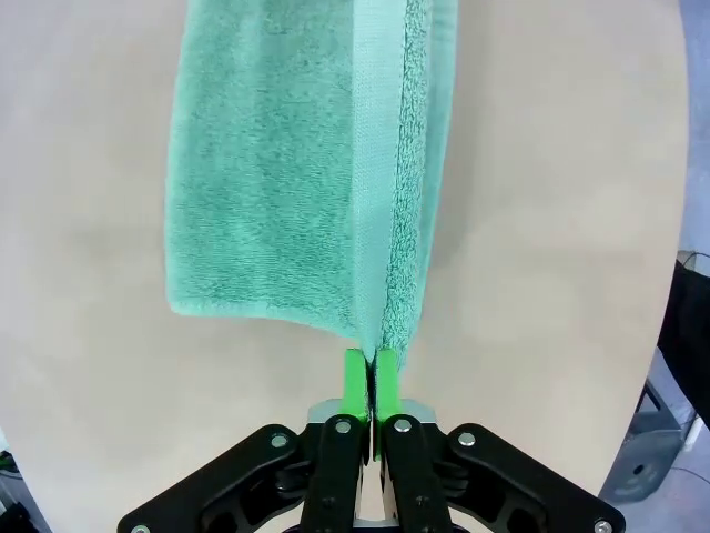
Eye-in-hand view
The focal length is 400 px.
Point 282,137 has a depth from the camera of 8.0 inches.
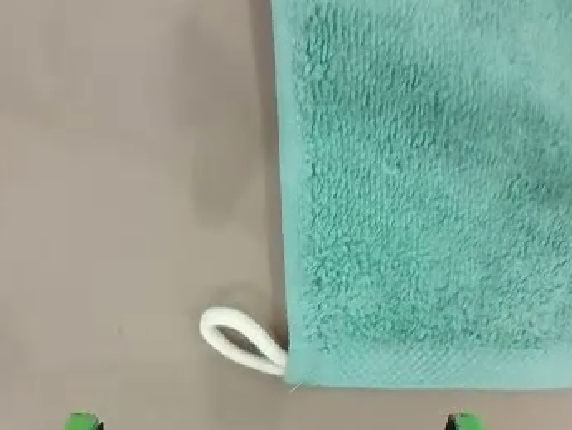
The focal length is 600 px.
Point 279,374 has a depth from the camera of 7.8 inches.
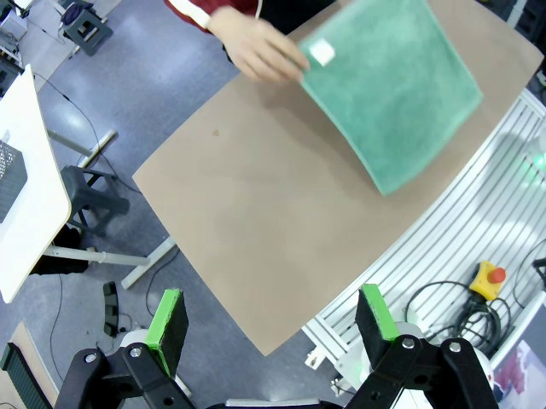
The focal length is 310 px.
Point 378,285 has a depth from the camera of 29.1 inches.
